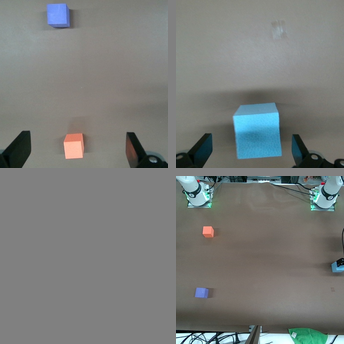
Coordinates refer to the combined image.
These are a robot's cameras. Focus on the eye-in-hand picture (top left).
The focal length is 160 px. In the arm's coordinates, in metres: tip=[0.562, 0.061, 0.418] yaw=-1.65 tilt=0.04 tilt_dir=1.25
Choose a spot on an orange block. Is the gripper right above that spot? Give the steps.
Orange block: at (73, 146)
Where the gripper would land: (90, 80)
Offset right in the image ≈ -0.059 m
Offset up in the image ≈ -0.218 m
Image right, in the arm's axes = (cos(yaw), sin(yaw)) = (cos(-1.65), sin(-1.65)) = (-0.079, -0.997)
Image up, in the arm's axes = (-sin(yaw), cos(yaw)) = (0.997, -0.079)
Move = offset right × image right + offset up × image up = -0.059 × (-0.079, -0.997) + (-0.218) × (0.997, -0.079) = (-0.213, 0.076) m
Target = tip + move = (0.562, 0.061) + (-0.213, 0.076) = (0.349, 0.137) m
Length of the move = √((-0.213)² + 0.076²) = 0.226 m
Lined up (within 0.02 m)? 0.226 ≥ 0.02, so no
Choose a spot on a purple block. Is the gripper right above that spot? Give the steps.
Purple block: at (58, 15)
Where the gripper would land: (90, 80)
Offset right in the image ≈ -0.096 m
Offset up in the image ≈ 0.209 m
Image right, in the arm's axes = (cos(yaw), sin(yaw)) = (cos(-1.65), sin(-1.65)) = (-0.079, -0.997)
Image up, in the arm's axes = (-sin(yaw), cos(yaw)) = (0.997, -0.079)
Move = offset right × image right + offset up × image up = -0.096 × (-0.079, -0.997) + 0.209 × (0.997, -0.079) = (0.216, 0.079) m
Target = tip + move = (0.562, 0.061) + (0.216, 0.079) = (0.778, 0.140) m
Length of the move = √(0.216² + 0.079²) = 0.230 m
Lined up (within 0.02 m)? 0.230 ≥ 0.02, so no
